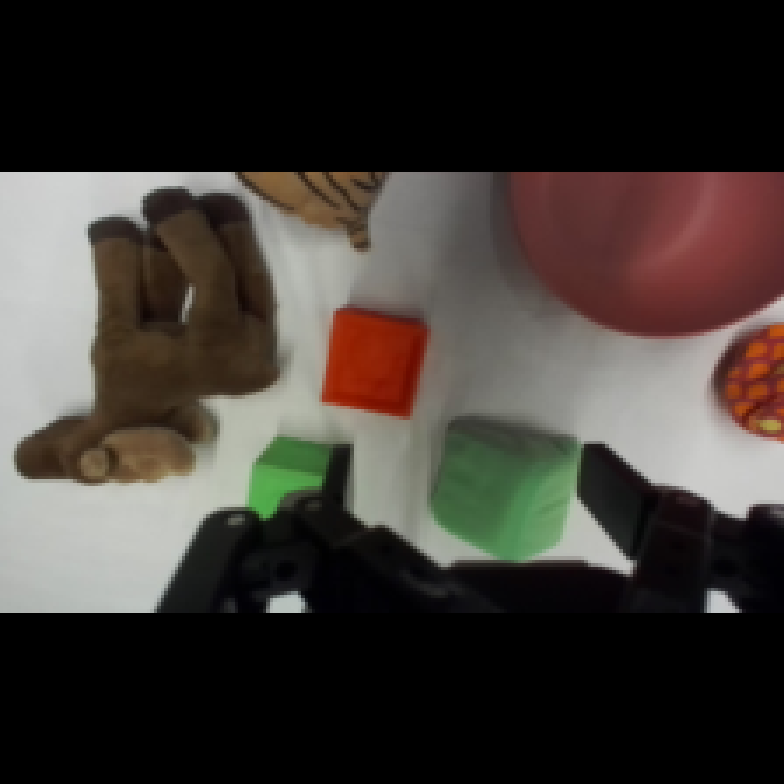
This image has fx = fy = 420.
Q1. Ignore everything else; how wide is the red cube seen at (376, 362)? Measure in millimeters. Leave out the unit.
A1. 54

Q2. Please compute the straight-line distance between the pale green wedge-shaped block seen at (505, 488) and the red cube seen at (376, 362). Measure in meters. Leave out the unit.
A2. 0.118

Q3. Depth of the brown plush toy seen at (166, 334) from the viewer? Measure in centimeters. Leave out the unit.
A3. 25.6

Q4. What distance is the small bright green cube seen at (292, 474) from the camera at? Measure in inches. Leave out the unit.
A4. 10.5

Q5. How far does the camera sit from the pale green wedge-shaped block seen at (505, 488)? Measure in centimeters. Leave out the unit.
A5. 27.6

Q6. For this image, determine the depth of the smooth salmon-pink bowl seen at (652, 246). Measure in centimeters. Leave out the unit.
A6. 27.4

